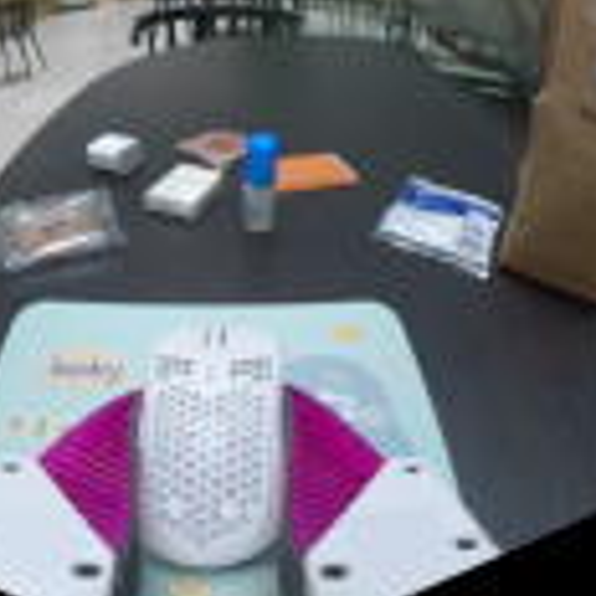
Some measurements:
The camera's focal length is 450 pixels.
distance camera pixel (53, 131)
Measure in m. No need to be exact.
0.51 m.
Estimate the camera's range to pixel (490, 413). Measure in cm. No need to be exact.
26 cm.
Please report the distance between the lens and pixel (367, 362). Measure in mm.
280 mm.
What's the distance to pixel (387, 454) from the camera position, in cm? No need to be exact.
23 cm.
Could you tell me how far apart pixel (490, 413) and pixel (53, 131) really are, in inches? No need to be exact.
23 in.
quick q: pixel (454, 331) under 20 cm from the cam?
No.
